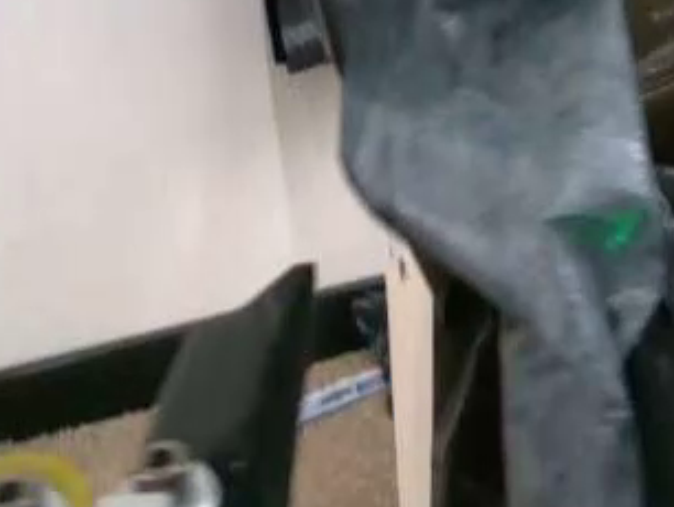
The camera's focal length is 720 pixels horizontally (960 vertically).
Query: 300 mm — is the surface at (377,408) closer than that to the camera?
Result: No.
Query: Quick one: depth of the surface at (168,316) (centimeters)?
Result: Around 61.2 cm.
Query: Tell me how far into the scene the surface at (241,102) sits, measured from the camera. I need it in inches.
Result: Around 23.2 in.
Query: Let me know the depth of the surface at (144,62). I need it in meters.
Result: Around 0.555 m.
